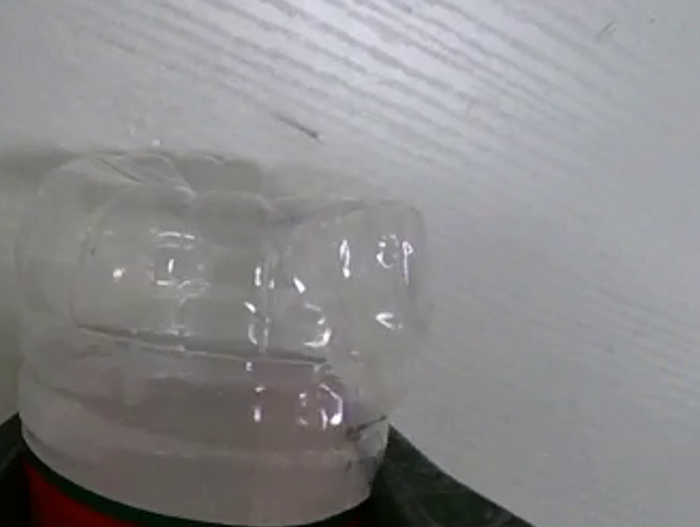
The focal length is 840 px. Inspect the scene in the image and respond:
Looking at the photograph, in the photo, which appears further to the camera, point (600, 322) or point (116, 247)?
point (600, 322)

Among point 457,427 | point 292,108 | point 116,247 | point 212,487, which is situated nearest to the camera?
point 212,487

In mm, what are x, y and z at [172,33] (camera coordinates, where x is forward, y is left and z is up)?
(140, 30, 38)

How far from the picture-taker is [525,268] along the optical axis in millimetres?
184

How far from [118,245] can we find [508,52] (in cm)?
8.5

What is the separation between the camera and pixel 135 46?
0.138 m

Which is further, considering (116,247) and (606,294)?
(606,294)

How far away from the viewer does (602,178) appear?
0.186m

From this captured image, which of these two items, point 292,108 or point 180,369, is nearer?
point 180,369

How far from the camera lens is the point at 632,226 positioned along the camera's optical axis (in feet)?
0.631

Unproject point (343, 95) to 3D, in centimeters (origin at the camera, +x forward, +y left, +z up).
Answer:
(15.6, 0.2, 3.0)

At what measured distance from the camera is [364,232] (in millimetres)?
162

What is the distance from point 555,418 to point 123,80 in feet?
0.406

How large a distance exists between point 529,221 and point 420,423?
0.157 feet

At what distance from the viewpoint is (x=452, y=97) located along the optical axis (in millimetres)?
166

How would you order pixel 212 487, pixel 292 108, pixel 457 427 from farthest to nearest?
pixel 457 427 → pixel 292 108 → pixel 212 487

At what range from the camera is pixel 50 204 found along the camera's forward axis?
5.34 inches

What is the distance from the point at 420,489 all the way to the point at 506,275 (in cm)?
8.7

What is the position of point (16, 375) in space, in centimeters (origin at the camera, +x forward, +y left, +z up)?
(14.3, 6.0, -2.0)

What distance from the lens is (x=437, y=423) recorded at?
0.608 ft

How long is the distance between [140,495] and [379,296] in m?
0.074

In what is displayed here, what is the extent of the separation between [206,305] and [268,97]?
0.142 ft

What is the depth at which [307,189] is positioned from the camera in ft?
0.518
